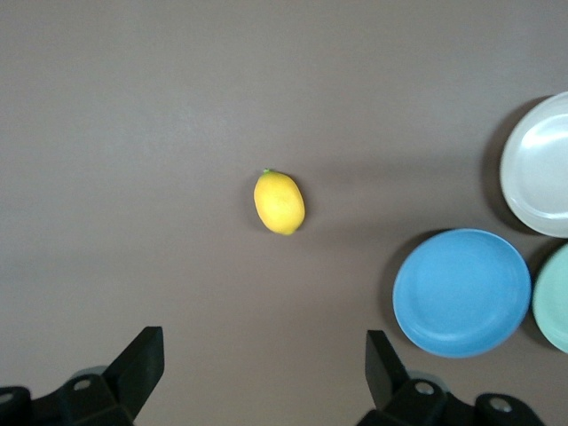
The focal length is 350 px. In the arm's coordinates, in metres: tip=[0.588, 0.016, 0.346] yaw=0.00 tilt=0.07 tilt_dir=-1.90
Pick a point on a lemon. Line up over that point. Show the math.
Lemon: at (279, 201)
Spot straight below the gripper: (284, 229)
Gap right in the picture ≈ -0.005 m
Gap up in the picture ≈ 0.037 m
Picture right, in the arm's axes = (cos(yaw), sin(yaw)) = (cos(0.00), sin(0.00)) = (1.000, 0.000)
Picture up, in the arm's axes = (-sin(yaw), cos(yaw)) = (0.000, 1.000)
Move = gap right × picture right + gap up × picture up = -0.005 × (1.000, 0.000) + 0.037 × (0.000, 1.000) = (-0.005, 0.037) m
Goal = tip + move = (0.588, 0.016) + (-0.005, 0.037) = (0.583, 0.053) m
Distance to move = √((-0.005)² + 0.037²) = 0.037 m
Lined up before the move (within 0.02 m)? 0.037 ≥ 0.02, so no
